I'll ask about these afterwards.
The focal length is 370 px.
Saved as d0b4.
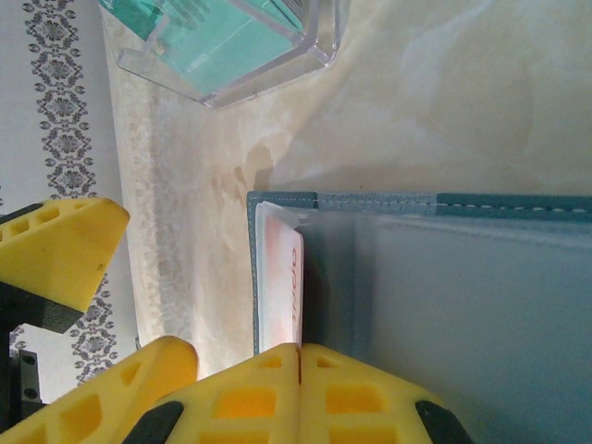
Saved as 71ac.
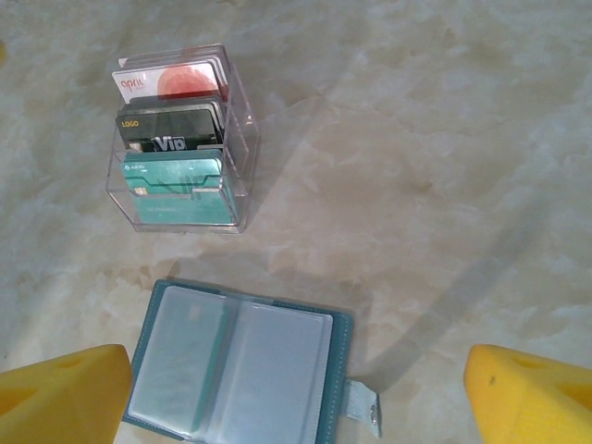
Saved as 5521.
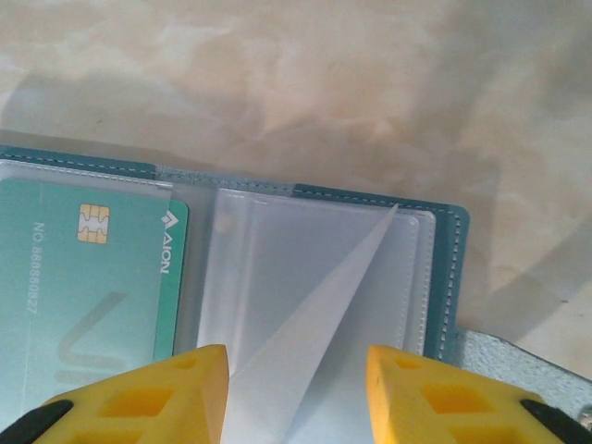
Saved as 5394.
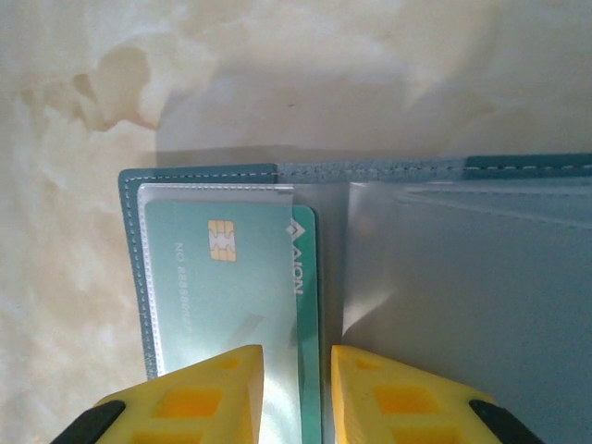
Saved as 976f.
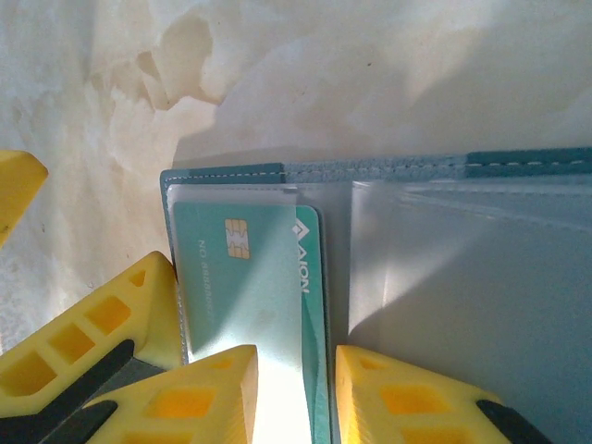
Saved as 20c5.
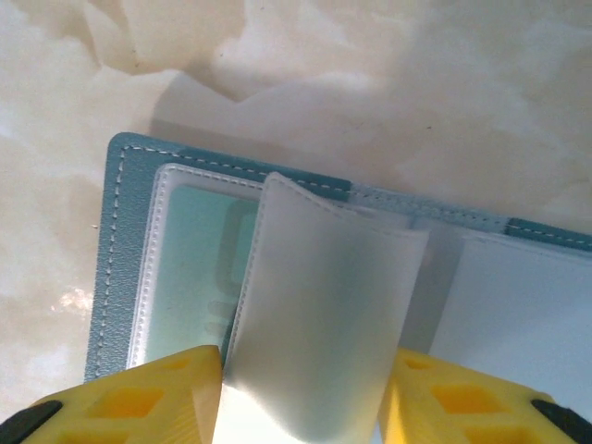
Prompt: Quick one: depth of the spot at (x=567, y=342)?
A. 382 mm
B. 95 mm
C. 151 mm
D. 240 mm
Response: B

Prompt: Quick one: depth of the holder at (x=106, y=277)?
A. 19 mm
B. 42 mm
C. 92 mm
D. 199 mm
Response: C

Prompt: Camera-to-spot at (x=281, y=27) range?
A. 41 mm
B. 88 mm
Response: B

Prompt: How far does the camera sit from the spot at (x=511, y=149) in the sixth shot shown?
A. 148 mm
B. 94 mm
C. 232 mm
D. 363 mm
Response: B

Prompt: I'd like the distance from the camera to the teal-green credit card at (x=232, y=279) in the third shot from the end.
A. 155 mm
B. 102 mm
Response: B

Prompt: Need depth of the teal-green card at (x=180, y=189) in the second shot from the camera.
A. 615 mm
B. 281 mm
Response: B

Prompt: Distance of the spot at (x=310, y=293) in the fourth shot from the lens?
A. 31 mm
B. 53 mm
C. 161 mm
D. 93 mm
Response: D

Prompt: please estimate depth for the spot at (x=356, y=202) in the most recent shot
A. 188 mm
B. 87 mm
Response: B

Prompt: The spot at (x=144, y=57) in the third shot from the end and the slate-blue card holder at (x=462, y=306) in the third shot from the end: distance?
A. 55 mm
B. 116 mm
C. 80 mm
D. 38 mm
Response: B

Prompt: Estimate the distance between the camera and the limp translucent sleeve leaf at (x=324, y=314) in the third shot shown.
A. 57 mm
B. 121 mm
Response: B

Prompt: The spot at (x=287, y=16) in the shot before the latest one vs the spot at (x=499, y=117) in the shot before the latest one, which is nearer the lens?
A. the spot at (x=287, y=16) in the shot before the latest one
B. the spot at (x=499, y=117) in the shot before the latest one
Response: B

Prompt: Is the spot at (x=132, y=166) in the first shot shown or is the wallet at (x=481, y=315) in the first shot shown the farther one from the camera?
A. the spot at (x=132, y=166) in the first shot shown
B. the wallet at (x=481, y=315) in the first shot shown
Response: A

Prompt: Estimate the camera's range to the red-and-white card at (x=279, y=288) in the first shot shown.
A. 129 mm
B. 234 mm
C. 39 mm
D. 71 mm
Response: A

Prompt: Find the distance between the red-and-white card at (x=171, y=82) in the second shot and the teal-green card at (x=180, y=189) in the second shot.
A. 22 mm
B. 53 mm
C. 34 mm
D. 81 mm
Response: D

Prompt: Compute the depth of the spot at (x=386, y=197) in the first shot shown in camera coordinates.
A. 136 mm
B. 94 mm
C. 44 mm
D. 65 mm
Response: B

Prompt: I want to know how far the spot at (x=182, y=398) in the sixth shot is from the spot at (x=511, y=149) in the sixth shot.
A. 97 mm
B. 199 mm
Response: A

